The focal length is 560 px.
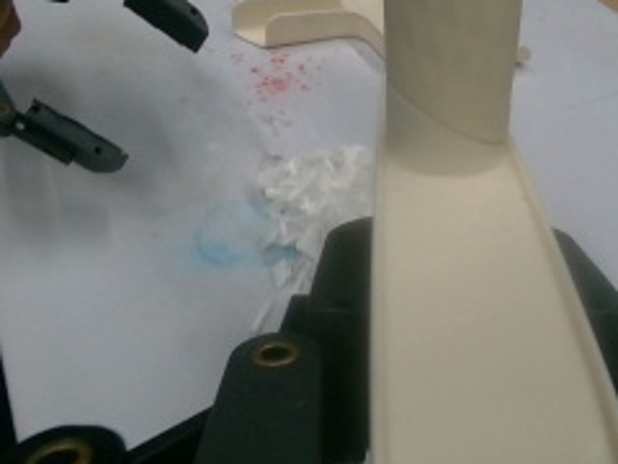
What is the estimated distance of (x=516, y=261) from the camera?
8.2 centimetres

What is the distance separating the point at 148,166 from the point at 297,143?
0.259 feet

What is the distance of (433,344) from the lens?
7.4 cm

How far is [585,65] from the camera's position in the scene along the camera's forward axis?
398 millimetres

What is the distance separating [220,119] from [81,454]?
28.5 centimetres

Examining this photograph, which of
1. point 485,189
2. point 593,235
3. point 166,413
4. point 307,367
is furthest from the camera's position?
point 593,235

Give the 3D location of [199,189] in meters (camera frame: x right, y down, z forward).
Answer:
(-0.053, -0.021, 0.293)

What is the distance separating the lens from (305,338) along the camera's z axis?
0.077 meters

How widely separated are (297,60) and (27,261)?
20.9 cm

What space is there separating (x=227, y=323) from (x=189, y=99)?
0.164 m

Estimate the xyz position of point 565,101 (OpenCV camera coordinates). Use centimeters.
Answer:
(17.4, -8.9, 36.1)

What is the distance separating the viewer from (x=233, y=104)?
0.345 metres

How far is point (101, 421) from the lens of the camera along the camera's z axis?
8.16 inches

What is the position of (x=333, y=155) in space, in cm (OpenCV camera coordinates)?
(1.4, -4.0, 30.0)

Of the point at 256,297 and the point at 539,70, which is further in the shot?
the point at 539,70

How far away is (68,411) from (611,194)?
282mm

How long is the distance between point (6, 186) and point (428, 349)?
10.70 inches

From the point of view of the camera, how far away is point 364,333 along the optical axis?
0.080 meters

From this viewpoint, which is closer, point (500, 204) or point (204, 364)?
point (500, 204)

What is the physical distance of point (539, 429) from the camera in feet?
0.205

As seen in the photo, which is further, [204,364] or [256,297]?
[256,297]

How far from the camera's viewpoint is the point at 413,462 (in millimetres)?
63

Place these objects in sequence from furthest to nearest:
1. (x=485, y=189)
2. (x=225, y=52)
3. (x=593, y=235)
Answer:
(x=225, y=52) → (x=593, y=235) → (x=485, y=189)
